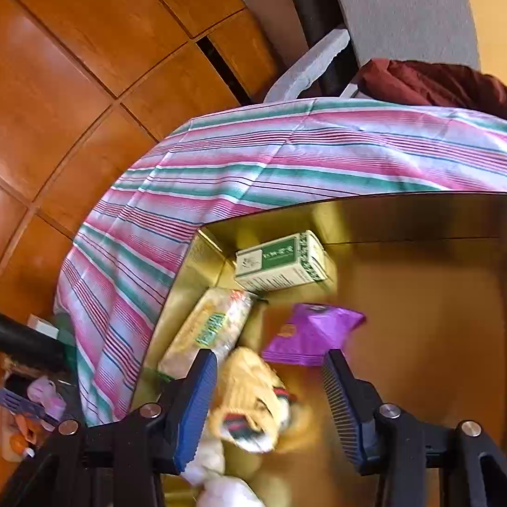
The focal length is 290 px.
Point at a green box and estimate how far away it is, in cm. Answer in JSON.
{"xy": [283, 262], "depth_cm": 21.1}
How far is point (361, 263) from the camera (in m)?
0.21
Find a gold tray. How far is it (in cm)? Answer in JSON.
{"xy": [439, 224], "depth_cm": 17.2}
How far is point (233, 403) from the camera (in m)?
0.16
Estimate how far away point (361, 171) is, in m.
0.25
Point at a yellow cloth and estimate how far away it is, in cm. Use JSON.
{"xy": [250, 383], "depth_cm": 16.9}
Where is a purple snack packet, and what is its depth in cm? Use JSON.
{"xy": [313, 334], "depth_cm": 19.2}
